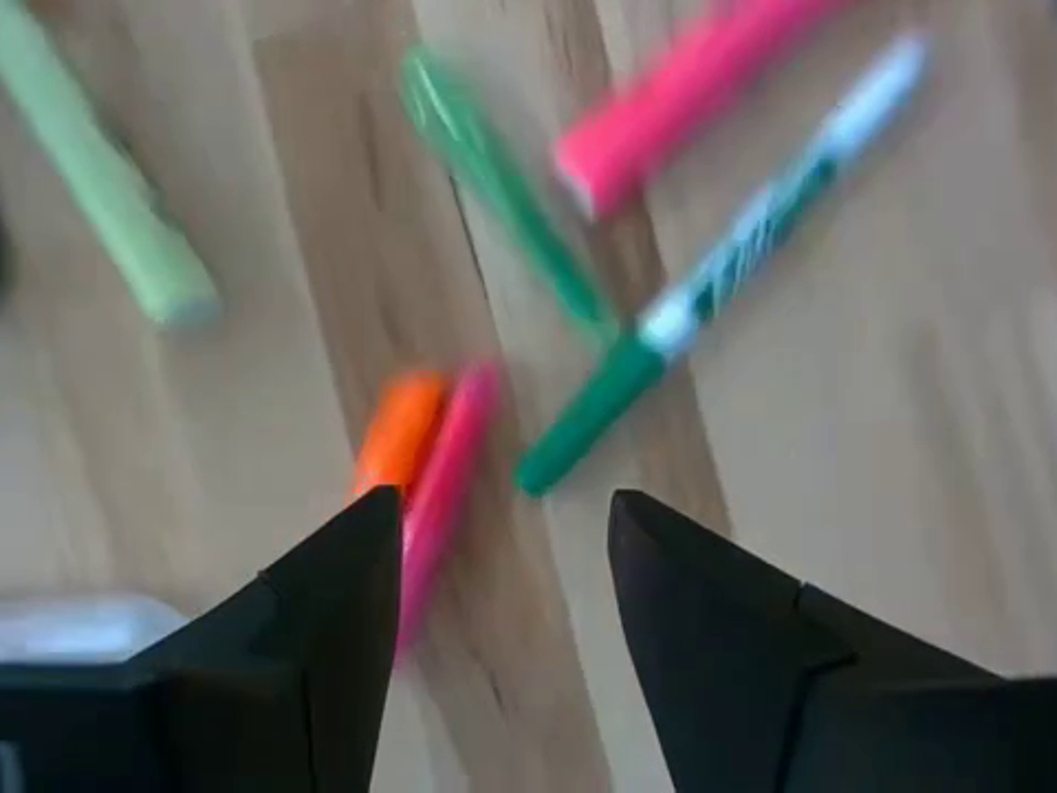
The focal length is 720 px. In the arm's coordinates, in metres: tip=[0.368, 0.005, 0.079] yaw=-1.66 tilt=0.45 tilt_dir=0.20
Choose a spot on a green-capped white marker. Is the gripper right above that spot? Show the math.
Green-capped white marker: pixel (747, 232)
Spot straight below the gripper: (536, 503)
Error right in the picture: about 0.051 m
Error up in the picture: about 0.064 m
Picture right, in the arm's axes = (cos(yaw), sin(yaw)) = (cos(-1.66), sin(-1.66)) = (-0.089, -0.996)
Picture up, in the arm's axes = (-sin(yaw), cos(yaw)) = (0.996, -0.089)
Move = error right * picture right + error up * picture up = 0.051 * (-0.089, -0.996) + 0.064 * (0.996, -0.089) = (0.059, -0.056) m
Goal = tip + move = (0.368, 0.005) + (0.059, -0.056) = (0.427, -0.051) m
Distance to move = sqrt(0.059^2 + (-0.056)^2) = 0.081 m
Lined up (within 0.02 m)? 0.081 >= 0.02, so no
